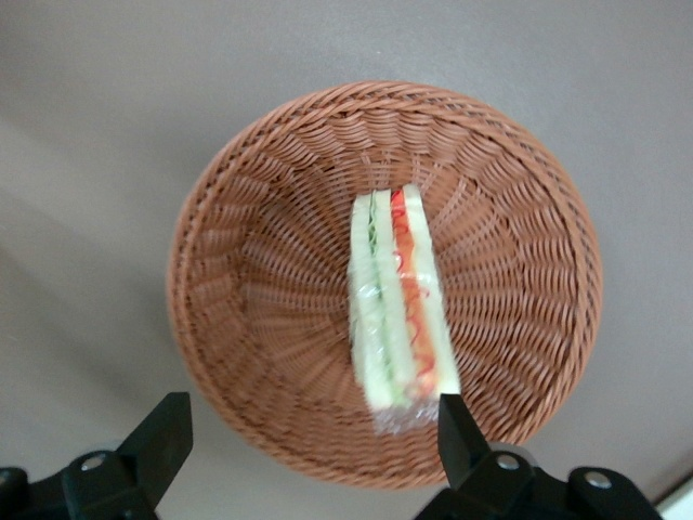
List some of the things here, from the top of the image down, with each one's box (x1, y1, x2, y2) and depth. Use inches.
- brown wicker basket: [168, 81, 601, 489]; 13.1 in
- wrapped sandwich: [349, 184, 460, 432]; 8.7 in

